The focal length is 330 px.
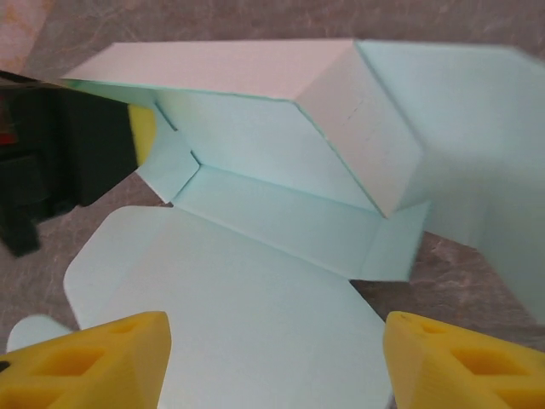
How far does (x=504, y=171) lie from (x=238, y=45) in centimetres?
10.6

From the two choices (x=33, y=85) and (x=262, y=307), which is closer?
(x=33, y=85)

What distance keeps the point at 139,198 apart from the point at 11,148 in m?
0.202

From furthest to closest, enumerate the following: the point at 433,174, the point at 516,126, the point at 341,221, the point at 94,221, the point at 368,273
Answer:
1. the point at 94,221
2. the point at 341,221
3. the point at 368,273
4. the point at 433,174
5. the point at 516,126

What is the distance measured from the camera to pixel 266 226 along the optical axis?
20.9cm

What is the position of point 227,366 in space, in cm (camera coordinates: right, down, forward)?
(-2.5, 8.5, 17.1)

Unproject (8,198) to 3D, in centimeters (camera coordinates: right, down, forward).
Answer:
(-10.2, -0.1, 12.6)

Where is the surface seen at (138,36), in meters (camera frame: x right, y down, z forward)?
(-0.172, -0.207, 0.412)

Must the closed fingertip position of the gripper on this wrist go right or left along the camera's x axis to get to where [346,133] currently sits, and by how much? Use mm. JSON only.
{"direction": "right", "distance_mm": 21}

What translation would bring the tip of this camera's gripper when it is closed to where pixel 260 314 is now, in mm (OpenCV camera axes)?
(-9, 26, 88)

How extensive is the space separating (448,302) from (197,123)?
188 mm

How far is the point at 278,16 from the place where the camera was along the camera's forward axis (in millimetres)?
328

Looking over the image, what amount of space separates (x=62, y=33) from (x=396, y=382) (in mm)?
612

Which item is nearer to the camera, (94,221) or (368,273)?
(368,273)

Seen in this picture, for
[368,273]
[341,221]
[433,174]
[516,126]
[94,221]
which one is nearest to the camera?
[516,126]

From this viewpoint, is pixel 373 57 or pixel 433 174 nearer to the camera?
pixel 373 57

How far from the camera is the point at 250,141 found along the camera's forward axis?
0.194 metres

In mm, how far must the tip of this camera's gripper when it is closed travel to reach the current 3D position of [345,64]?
80

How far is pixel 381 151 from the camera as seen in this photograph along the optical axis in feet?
0.364

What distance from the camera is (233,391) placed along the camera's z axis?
163mm

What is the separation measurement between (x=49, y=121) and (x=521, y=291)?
0.855 feet

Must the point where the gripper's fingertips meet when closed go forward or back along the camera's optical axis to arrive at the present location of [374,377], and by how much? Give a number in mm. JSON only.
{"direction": "forward", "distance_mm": 52}

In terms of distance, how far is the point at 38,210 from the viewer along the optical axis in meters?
0.159

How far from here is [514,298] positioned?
0.617 ft

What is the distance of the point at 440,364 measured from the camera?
0.209ft

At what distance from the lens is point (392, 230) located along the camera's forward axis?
0.177m

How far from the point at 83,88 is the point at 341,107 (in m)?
0.135
